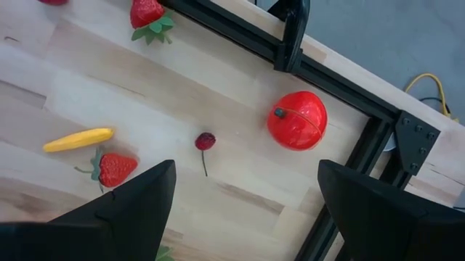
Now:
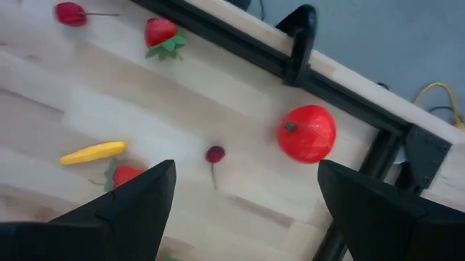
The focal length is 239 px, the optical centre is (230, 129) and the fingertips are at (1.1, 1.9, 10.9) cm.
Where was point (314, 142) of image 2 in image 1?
[305, 129]
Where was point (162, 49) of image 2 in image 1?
[149, 31]
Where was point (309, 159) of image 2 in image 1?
[299, 145]
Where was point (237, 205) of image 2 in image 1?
[227, 192]
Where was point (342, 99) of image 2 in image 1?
[333, 85]
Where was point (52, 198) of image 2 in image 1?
[37, 186]
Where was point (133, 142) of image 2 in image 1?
[120, 129]
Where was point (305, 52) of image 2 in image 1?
[297, 37]
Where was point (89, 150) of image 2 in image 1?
[74, 137]
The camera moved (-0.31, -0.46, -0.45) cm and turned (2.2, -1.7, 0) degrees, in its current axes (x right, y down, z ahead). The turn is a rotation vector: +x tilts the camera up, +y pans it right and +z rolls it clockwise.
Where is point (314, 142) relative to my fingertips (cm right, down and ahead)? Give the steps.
Match in image 1: (305, 129)
Lens distortion: small
Corrected for the turn = (305, 129) rotated by (-2.2, 1.7, 0) degrees = (313, 138)
Parallax in y = 138 - 142 = -4 px, too small to triangulate
Depth ≈ 22.1 cm
Right of the camera = (x - centre x) · depth / focal length = (314 - 230) · 22.1 / 239 = 7.8 cm
Down from the camera = (y - centre y) · depth / focal length = (142 - 129) · 22.1 / 239 = 1.2 cm
Offset = (right, down, depth) - fingertips = (7.8, 1.2, 22.1) - (1.1, 1.9, 10.9) = (6.7, -0.7, 11.2) cm
Would closing now pinch that exact spot? no
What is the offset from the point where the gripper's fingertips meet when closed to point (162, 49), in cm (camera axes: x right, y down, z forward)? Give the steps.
Match in image 1: (149, 31)
Lens distortion: small
Corrected for the turn = (149, 31) rotated by (-2.2, 1.7, 0) degrees = (158, 42)
Parallax in y = 42 - 49 = -7 px, too small to triangulate
Depth ≈ 21.4 cm
Right of the camera = (x - centre x) · depth / focal length = (162 - 230) · 21.4 / 239 = -6.1 cm
Down from the camera = (y - centre y) · depth / focal length = (49 - 129) · 21.4 / 239 = -7.2 cm
Offset = (right, down, depth) - fingertips = (-6.1, -7.2, 21.4) - (1.1, 1.9, 10.9) = (-7.2, -9.1, 10.5) cm
Would closing now pinch that exact spot? no
